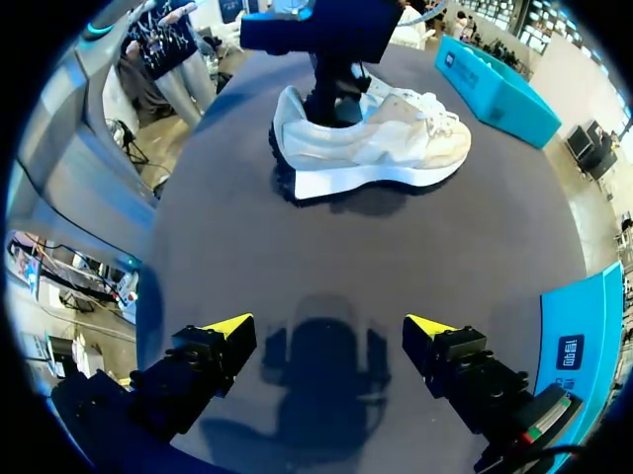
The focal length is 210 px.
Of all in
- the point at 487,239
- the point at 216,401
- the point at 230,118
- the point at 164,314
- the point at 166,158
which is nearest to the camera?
the point at 216,401

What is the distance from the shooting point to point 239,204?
0.25 m

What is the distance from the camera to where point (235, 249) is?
23.2cm

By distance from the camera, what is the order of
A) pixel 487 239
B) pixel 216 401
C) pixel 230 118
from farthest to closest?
pixel 230 118 → pixel 487 239 → pixel 216 401

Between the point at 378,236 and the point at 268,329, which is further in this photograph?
the point at 378,236

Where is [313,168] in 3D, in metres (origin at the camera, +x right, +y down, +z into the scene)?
(-0.018, -0.079, 0.210)

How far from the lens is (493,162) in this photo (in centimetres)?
29.3

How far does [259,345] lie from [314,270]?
104mm

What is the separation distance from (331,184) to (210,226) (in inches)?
6.59

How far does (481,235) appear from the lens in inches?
9.44

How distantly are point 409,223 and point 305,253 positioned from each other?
5.21 inches

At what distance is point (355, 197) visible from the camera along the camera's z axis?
0.841 feet

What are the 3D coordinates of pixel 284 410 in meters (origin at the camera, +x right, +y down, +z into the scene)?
(-0.050, 0.184, 0.169)

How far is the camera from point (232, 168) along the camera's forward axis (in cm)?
27.6

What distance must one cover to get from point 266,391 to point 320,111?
0.30 m

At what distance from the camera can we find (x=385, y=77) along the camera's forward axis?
38.5 cm

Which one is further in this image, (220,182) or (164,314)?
(220,182)

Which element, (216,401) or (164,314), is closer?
(216,401)

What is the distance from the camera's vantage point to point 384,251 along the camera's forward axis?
0.762 ft

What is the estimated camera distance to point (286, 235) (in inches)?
9.39

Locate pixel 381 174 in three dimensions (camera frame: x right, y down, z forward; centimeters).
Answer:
(5.7, -7.7, 22.0)

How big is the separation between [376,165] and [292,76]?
0.39 m

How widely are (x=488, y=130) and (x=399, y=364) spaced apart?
51.6cm
